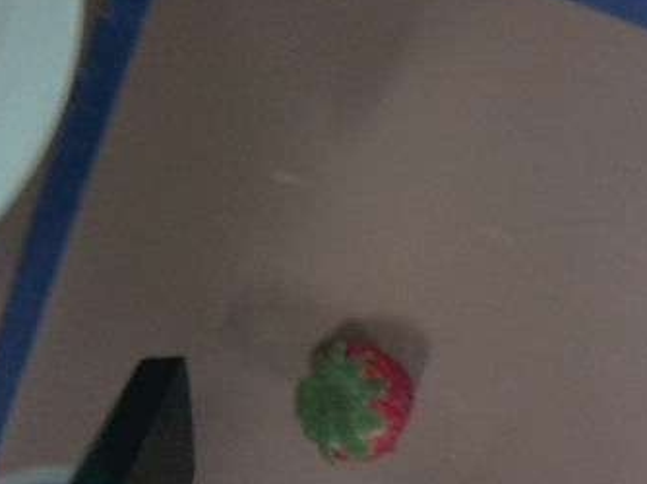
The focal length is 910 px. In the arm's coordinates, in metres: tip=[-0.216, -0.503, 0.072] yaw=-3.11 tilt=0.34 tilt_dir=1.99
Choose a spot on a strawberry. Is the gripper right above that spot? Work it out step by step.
Strawberry: at (353, 393)
Going straight down, the gripper lands at: (402, 156)
Error right in the picture ≈ -0.017 m
Error up in the picture ≈ -0.058 m
Picture right, in the arm's axes = (cos(yaw), sin(yaw)) = (cos(-3.11), sin(-3.11)) = (-1.000, -0.032)
Picture up, in the arm's axes = (-sin(yaw), cos(yaw)) = (0.032, -1.000)
Move = error right * picture right + error up * picture up = -0.017 * (-1.000, -0.032) + (-0.058) * (0.032, -1.000) = (0.015, 0.059) m
Goal = tip + move = (-0.216, -0.503) + (0.015, 0.059) = (-0.201, -0.444) m
Distance to move = sqrt(0.015^2 + 0.059^2) = 0.061 m
Lined up (within 0.02 m)? 0.061 >= 0.02, so no
